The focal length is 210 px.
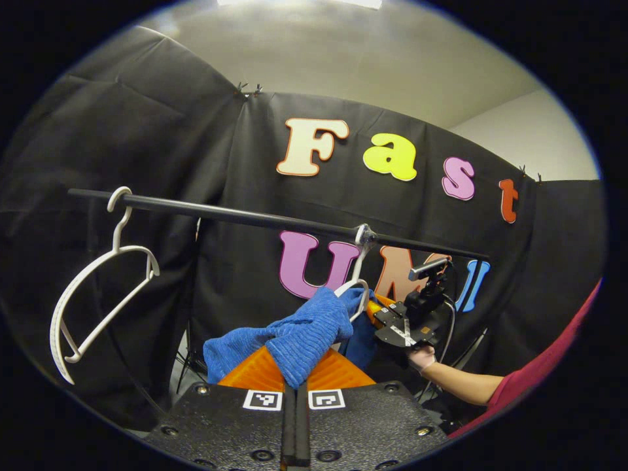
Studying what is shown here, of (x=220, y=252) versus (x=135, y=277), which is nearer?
(x=135, y=277)

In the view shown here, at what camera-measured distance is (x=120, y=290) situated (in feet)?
1.350

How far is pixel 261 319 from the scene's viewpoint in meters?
0.828

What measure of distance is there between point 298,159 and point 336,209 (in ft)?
0.884

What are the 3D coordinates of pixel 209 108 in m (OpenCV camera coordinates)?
(-0.396, -0.574, 0.601)

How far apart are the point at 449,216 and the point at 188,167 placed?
3.588ft

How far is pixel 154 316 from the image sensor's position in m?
0.542

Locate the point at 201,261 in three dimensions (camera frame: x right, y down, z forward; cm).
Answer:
(-48.3, 13.1, 80.5)

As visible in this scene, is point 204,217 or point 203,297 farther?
point 203,297

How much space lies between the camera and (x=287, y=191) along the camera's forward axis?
2.615 feet

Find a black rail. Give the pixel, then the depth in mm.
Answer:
(269, 221), 251 mm

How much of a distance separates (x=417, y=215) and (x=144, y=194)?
39.45 inches

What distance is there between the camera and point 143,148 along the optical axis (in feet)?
1.341

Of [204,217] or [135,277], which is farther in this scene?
[135,277]

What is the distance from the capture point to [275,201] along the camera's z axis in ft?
2.623

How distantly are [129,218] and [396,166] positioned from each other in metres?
0.991

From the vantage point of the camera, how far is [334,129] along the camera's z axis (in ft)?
2.527

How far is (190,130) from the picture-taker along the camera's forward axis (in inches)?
22.37
